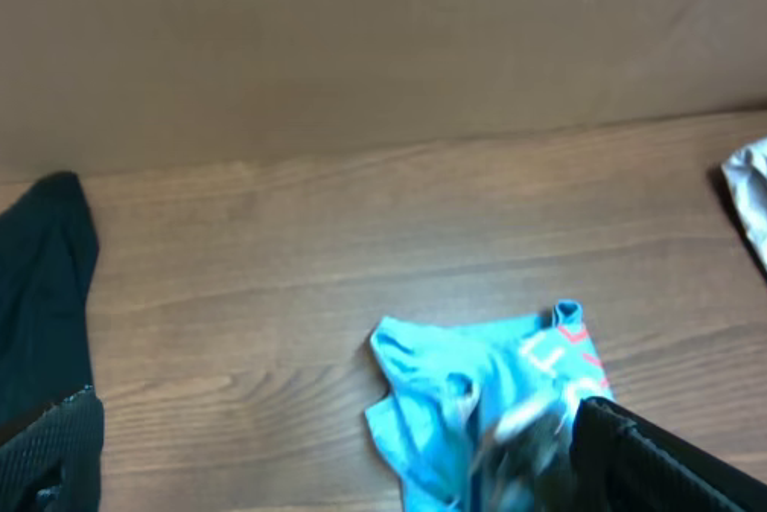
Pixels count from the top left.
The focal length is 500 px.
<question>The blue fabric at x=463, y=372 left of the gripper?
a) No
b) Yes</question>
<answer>a) No</answer>
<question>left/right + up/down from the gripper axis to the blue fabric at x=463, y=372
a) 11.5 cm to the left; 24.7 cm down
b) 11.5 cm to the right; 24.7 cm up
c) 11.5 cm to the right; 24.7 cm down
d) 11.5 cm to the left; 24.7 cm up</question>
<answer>c) 11.5 cm to the right; 24.7 cm down</answer>
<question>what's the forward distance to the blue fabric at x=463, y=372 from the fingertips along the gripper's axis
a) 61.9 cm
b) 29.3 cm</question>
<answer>b) 29.3 cm</answer>
